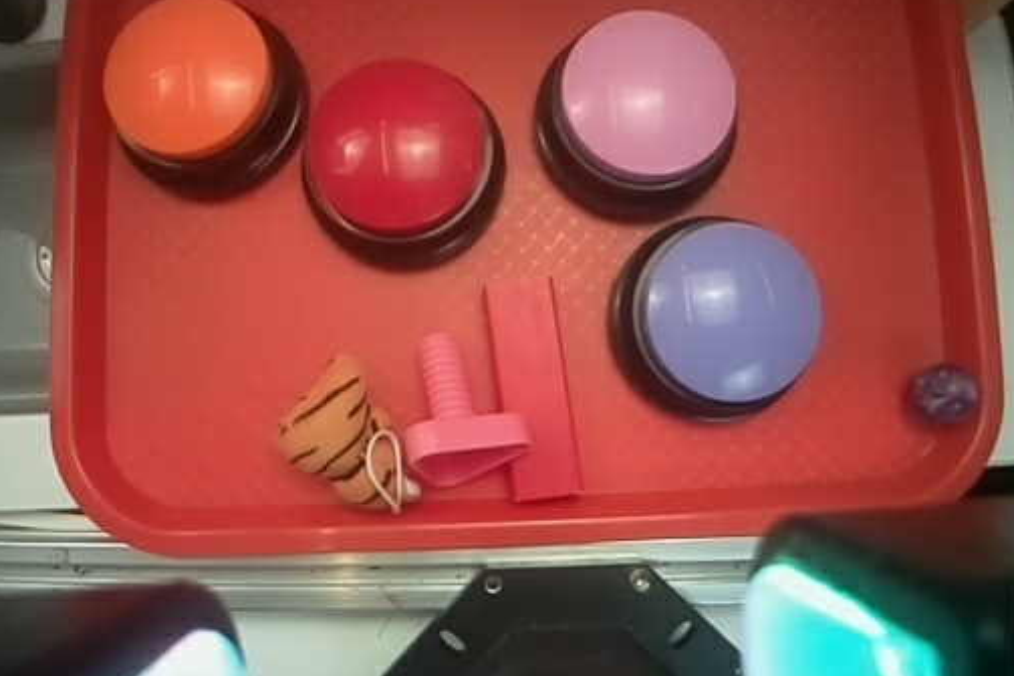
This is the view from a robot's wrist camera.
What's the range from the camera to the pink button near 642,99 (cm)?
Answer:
25.3
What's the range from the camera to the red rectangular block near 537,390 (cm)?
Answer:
27.1
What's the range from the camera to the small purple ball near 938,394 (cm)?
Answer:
27.6
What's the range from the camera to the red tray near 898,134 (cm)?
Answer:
29.3
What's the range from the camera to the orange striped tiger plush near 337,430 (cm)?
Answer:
24.2
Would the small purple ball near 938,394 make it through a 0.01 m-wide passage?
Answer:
no
